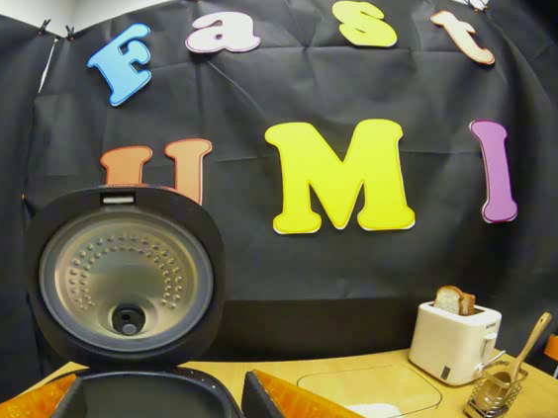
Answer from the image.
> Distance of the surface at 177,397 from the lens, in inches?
11.3
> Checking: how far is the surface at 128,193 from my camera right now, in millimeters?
269
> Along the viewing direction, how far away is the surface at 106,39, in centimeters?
85.5
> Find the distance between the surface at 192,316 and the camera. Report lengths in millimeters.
332
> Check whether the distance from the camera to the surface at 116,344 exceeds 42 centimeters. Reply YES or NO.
NO
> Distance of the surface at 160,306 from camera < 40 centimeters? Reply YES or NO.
YES
